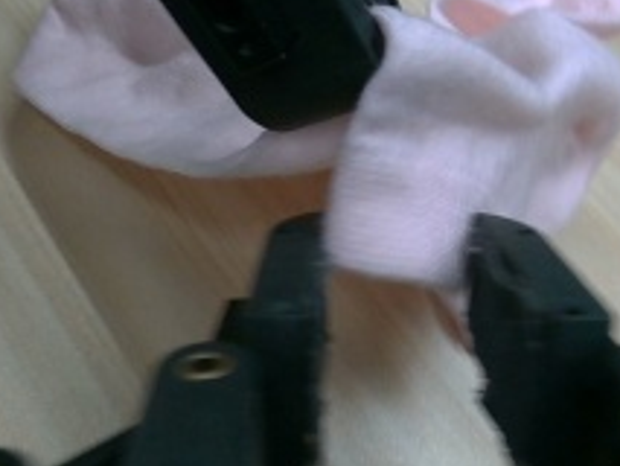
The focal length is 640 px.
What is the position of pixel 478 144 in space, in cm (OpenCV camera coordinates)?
(2.4, -1.3, 8.8)

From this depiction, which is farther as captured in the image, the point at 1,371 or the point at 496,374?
the point at 1,371

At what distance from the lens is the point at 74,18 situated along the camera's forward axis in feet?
0.510

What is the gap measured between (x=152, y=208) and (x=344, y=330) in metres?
0.055

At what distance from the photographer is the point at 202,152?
5.35 inches

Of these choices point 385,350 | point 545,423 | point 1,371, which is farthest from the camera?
point 385,350

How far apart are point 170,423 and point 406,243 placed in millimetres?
38

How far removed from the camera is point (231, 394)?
6.6 centimetres

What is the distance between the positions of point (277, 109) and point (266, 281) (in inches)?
0.86

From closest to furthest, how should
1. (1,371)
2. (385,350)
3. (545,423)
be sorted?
(545,423) < (1,371) < (385,350)

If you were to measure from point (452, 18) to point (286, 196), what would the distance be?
6.9 cm

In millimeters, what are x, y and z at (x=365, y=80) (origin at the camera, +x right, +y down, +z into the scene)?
(7, -18, 76)

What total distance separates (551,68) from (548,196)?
0.025 metres

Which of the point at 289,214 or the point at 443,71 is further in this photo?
the point at 289,214

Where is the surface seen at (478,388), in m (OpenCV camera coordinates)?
(0.041, 0.038, 0.153)

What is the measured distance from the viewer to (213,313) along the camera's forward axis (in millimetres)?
146

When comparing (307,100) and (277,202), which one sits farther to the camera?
(277,202)

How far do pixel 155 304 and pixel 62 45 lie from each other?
0.068 m

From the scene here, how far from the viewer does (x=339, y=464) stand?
0.136 metres

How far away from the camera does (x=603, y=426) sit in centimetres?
7.1

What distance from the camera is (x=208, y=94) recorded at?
141 mm

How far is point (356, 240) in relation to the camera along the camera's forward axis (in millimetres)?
83

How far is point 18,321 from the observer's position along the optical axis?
0.443ft
